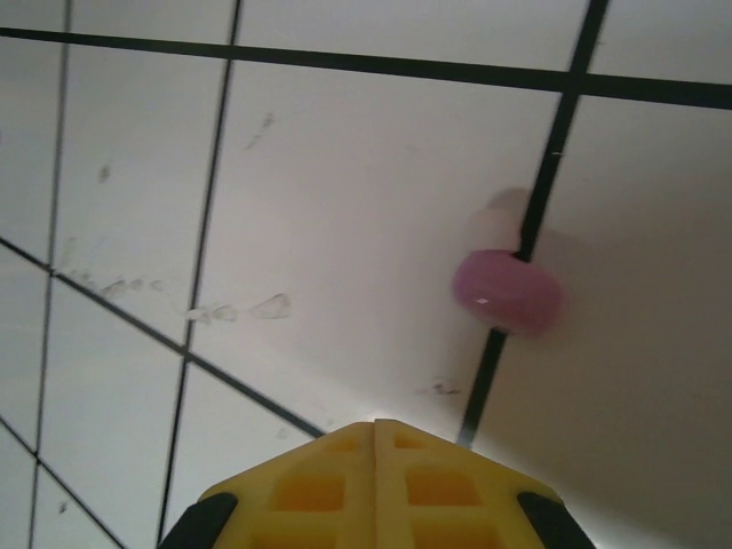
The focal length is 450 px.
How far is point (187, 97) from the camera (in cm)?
14.8
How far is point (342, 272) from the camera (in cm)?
12.1
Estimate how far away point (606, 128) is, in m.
0.086
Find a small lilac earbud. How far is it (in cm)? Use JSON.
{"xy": [504, 291], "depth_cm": 9.3}
